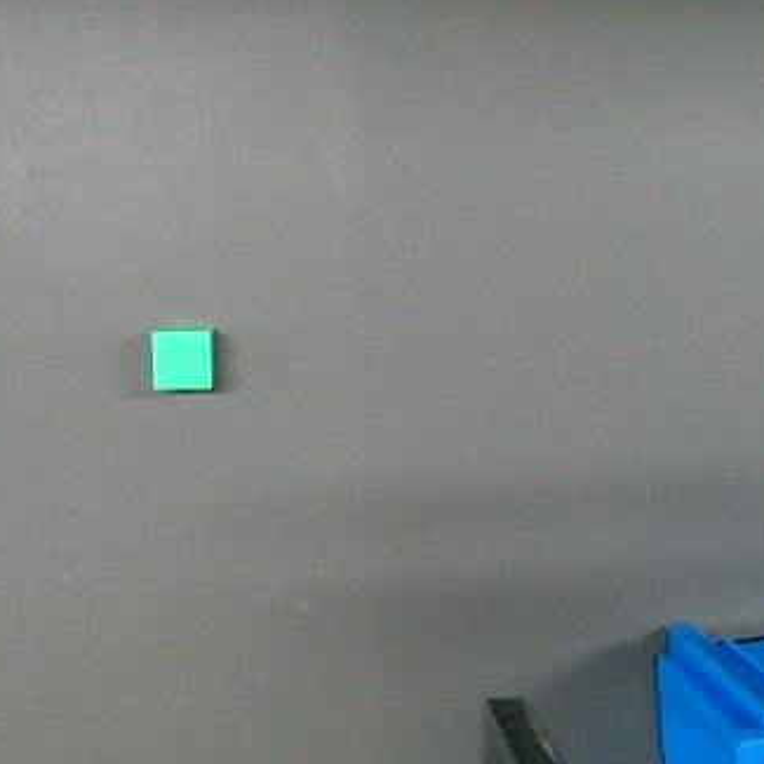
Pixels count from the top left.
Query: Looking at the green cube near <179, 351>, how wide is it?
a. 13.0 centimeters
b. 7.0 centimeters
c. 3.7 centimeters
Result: c
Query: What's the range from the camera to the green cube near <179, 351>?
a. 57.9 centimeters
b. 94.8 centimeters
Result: a
